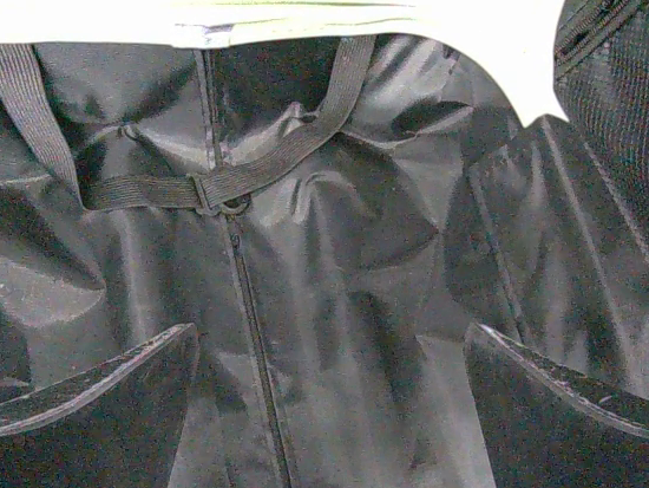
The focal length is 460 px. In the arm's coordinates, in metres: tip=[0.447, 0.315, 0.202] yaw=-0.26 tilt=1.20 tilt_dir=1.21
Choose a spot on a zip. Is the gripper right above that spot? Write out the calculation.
Zip: pixel (257, 349)
Going straight down, the gripper lands at: (266, 381)
Gap right in the picture ≈ -0.007 m
Gap up in the picture ≈ 0.021 m
Picture right, in the arm's axes = (cos(yaw), sin(yaw)) = (cos(-0.26), sin(-0.26)) = (0.966, -0.257)
Picture up, in the arm's axes = (-sin(yaw), cos(yaw)) = (0.257, 0.966)
Move = gap right * picture right + gap up * picture up = -0.007 * (0.966, -0.257) + 0.021 * (0.257, 0.966) = (-0.001, 0.022) m
New position = tip + move = (0.447, 0.315) + (-0.001, 0.022) = (0.446, 0.337) m
Length of the move = sqrt((-0.001)^2 + 0.022^2) = 0.022 m
Lined up (within 0.02 m)? 0.022 >= 0.02, so no
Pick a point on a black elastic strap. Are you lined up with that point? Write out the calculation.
Black elastic strap: pixel (269, 173)
Going straight down, the gripper lands at: (266, 381)
Gap right in the picture ≈ -0.006 m
Gap up in the picture ≈ 0.146 m
Picture right, in the arm's axes = (cos(yaw), sin(yaw)) = (cos(-0.26), sin(-0.26)) = (0.966, -0.257)
Picture up, in the arm's axes = (-sin(yaw), cos(yaw)) = (0.257, 0.966)
Move = gap right * picture right + gap up * picture up = -0.006 * (0.966, -0.257) + 0.146 * (0.257, 0.966) = (0.032, 0.143) m
New position = tip + move = (0.447, 0.315) + (0.032, 0.143) = (0.479, 0.458) m
Length of the move = sqrt(0.032^2 + 0.143^2) = 0.147 m
Lined up (within 0.02 m)? 0.147 >= 0.02, so no
